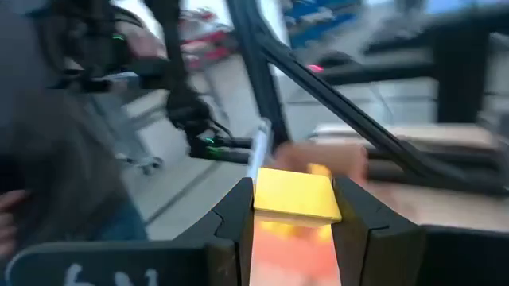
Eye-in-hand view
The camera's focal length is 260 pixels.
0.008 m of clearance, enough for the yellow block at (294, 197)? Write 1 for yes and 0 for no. 0
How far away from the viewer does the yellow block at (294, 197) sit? Approx. 0.090 m
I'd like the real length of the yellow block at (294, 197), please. Approx. 0.028 m
